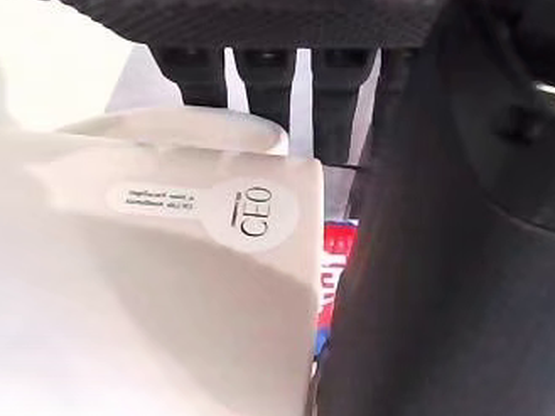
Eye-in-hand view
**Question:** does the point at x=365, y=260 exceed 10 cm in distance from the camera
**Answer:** no

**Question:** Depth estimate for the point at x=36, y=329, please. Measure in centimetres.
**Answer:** about 9.8 cm

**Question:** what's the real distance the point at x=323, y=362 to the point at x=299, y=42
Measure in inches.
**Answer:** about 2.2 in

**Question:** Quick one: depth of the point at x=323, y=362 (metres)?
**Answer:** about 0.088 m

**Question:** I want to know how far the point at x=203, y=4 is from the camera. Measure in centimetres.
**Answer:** about 7.1 cm

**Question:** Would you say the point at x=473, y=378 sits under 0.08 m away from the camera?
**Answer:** yes

